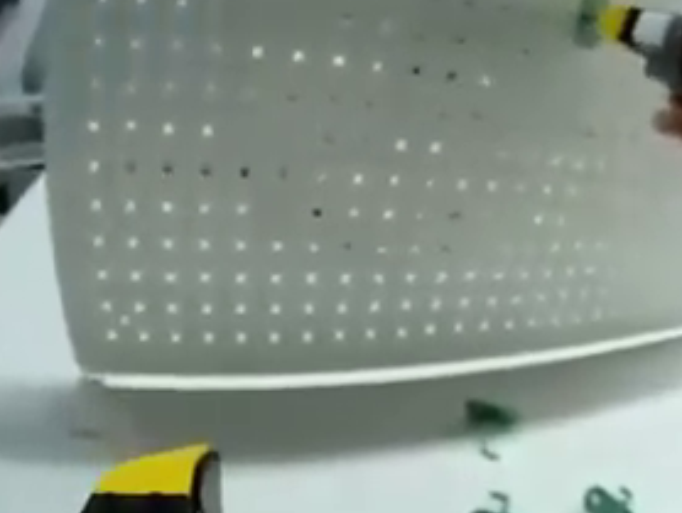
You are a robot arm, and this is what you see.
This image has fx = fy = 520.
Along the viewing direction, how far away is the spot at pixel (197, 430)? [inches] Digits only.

14.6

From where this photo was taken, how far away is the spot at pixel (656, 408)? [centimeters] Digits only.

41.3

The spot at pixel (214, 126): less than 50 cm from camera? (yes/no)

yes

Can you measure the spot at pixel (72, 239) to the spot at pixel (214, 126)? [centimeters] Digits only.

13.1

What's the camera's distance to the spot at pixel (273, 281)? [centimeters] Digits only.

37.9

